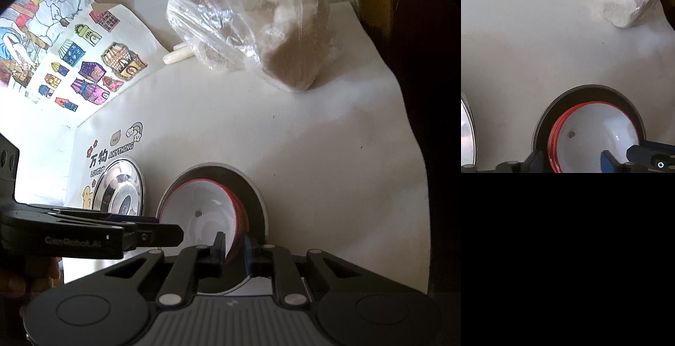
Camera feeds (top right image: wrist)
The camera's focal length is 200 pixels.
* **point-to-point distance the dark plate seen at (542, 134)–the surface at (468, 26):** 160mm
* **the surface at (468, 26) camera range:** 216mm
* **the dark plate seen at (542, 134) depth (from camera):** 176mm
